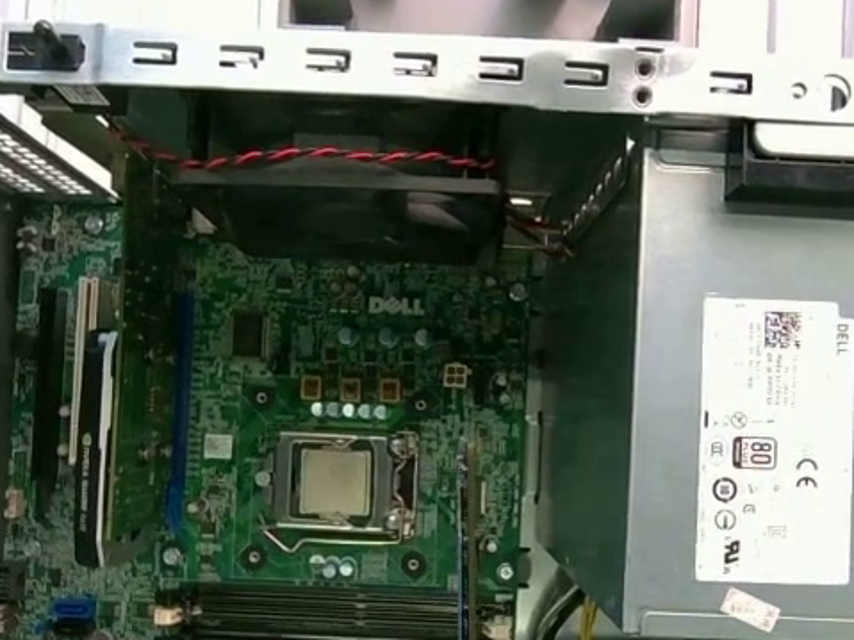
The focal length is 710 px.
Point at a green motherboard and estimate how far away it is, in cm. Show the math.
Pixel: (371, 382)
Opposite edges: (11, 454), (521, 492)
Size in pixels = sqrt((521 - 11)^2 + (492 - 454)^2) = 511 px
Physical size: about 24.1 cm
Distance = focal length * physical size / size in pixels = 710 * 24.1 / 511 = 33.5 cm
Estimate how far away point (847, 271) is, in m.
0.194
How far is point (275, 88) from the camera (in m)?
0.178
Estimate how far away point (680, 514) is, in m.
0.193
